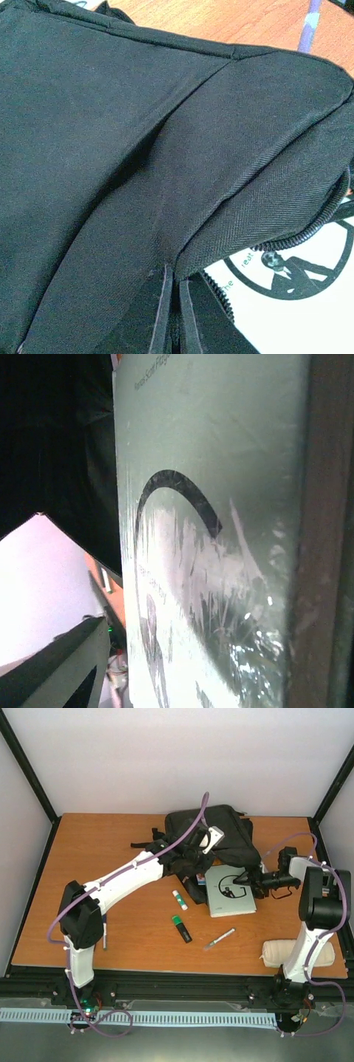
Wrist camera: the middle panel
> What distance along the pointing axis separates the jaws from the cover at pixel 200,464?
The cover at pixel 200,464 is 6 mm ahead.
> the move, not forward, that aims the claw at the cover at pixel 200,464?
Roughly 1 mm right and 54 mm up.
